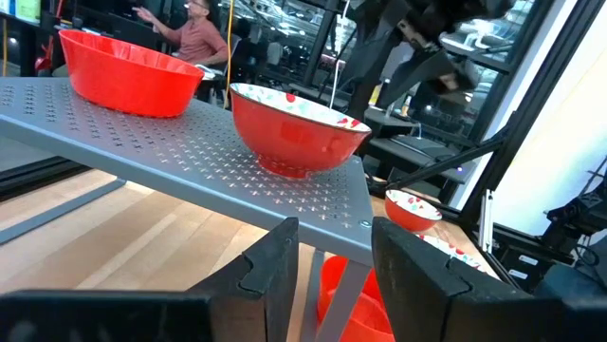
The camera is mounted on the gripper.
Distance from the claw tips to the plain red bowl @ (x=134, y=80) is estimated at 25.4 cm.
